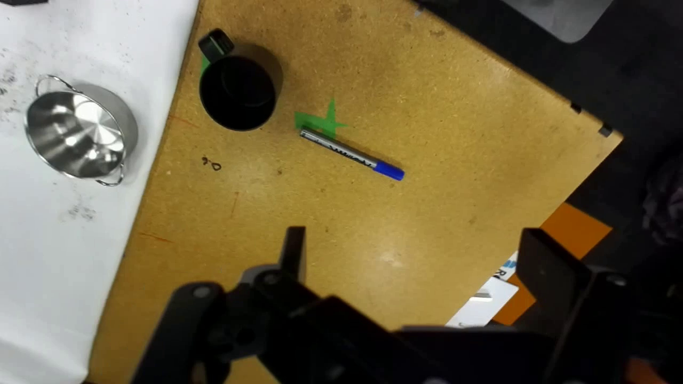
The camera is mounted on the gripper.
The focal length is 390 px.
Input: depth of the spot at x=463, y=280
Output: approx. 71.9 cm
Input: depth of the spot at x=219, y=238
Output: approx. 66.1 cm
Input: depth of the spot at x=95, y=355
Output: approx. 80.5 cm
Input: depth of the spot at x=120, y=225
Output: approx. 62.9 cm
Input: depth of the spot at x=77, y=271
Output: approx. 67.3 cm
